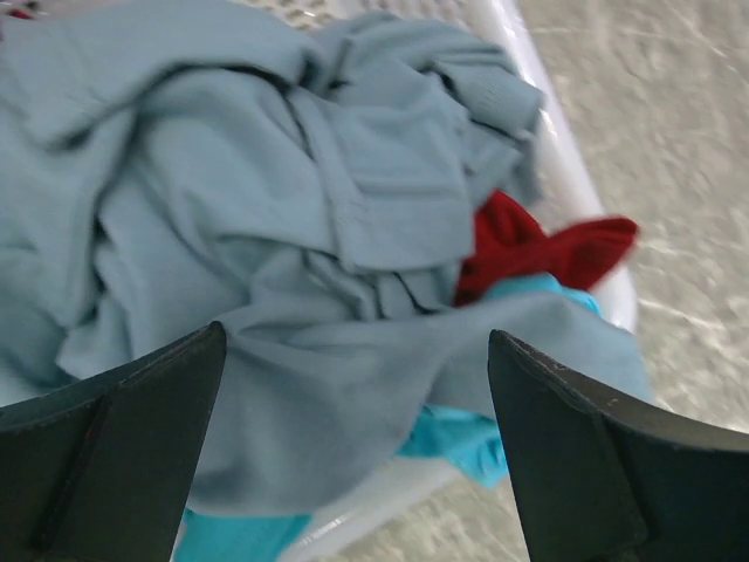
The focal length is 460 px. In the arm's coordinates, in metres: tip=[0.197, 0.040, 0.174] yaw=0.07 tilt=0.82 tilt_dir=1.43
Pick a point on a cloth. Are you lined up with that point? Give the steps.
Cloth: at (578, 254)
Spot straight below the gripper: (345, 328)
Error right in the picture ≈ 0.116 m
Error up in the picture ≈ 0.027 m
Picture right, in the arm's axes = (cos(yaw), sin(yaw)) = (cos(0.07), sin(0.07)) = (0.998, 0.070)
Picture up, in the arm's axes = (-sin(yaw), cos(yaw)) = (-0.070, 0.998)
Move = error right · picture right + error up · picture up = 0.116 · (0.998, 0.070) + 0.027 · (-0.070, 0.998) = (0.114, 0.035) m
New position = tip + move = (0.197, 0.040) + (0.114, 0.035) = (0.311, 0.075) m
Length of the move = √(0.114² + 0.035²) = 0.119 m
Lined up (within 0.02 m)? 0.119 ≥ 0.02, so no
